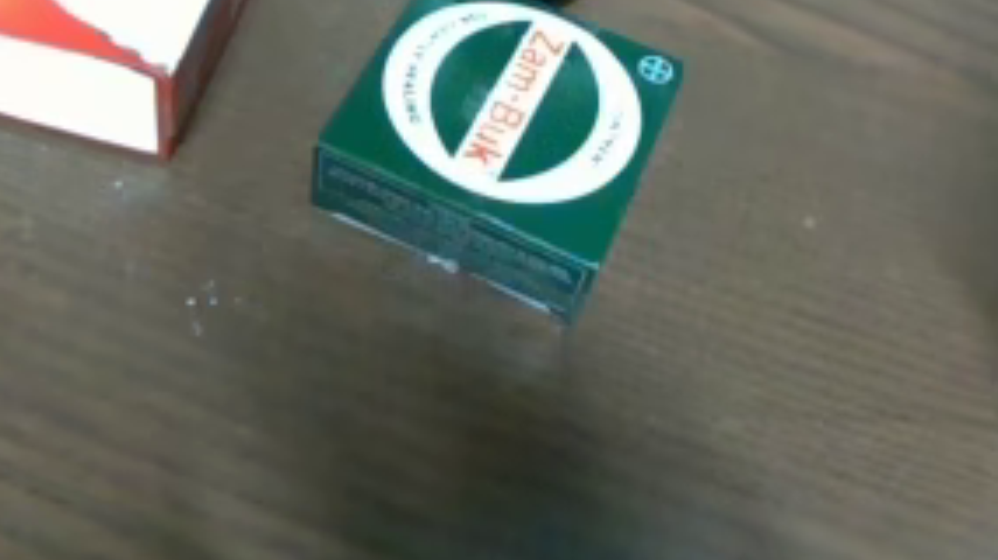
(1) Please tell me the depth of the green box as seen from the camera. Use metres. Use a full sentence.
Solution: The estimated depth of the green box from the camera is 0.236 meters.
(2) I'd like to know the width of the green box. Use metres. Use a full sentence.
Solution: The width of the green box is 0.062 meters.
